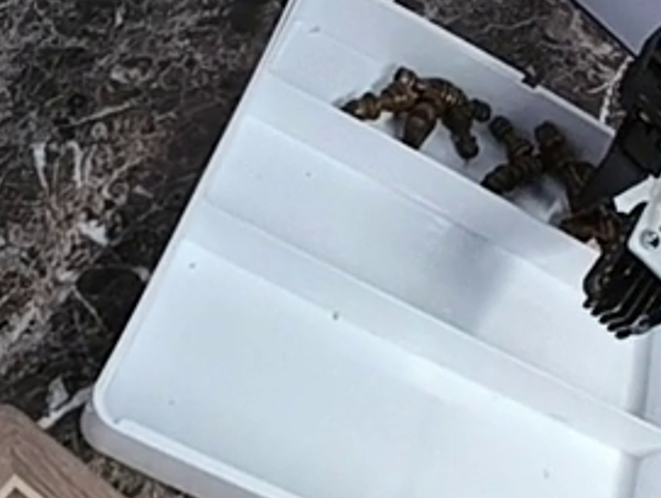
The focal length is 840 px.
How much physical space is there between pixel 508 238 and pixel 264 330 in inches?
5.71

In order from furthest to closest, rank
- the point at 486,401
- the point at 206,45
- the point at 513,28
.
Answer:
1. the point at 513,28
2. the point at 206,45
3. the point at 486,401

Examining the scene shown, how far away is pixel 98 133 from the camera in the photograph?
14.69 inches

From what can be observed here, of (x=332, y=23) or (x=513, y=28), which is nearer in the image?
(x=332, y=23)

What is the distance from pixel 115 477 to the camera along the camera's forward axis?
309 millimetres

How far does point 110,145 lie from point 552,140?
0.246 meters

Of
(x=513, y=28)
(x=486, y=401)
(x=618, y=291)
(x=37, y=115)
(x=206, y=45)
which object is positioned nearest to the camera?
(x=618, y=291)

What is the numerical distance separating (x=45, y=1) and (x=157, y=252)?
0.148m

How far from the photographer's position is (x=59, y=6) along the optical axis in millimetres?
397

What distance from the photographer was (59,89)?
375 mm

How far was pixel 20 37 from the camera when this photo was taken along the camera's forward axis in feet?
1.242

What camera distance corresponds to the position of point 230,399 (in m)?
0.339

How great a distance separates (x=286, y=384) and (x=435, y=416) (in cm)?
7.2

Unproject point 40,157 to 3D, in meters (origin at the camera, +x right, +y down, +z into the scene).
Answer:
(-0.129, -0.040, 0.355)

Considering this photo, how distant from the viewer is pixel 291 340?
14.24 inches

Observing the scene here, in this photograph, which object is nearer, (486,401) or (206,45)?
(486,401)

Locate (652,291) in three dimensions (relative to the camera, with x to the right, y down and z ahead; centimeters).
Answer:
(13.0, 1.9, 32.2)

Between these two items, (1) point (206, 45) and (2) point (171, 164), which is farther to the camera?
(1) point (206, 45)

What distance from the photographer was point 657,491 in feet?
1.238

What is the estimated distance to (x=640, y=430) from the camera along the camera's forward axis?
1.298 feet

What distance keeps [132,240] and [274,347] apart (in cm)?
7.7

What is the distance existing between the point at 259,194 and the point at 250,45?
0.094 metres

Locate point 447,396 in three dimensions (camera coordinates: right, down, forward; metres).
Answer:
(0.054, 0.068, 0.381)
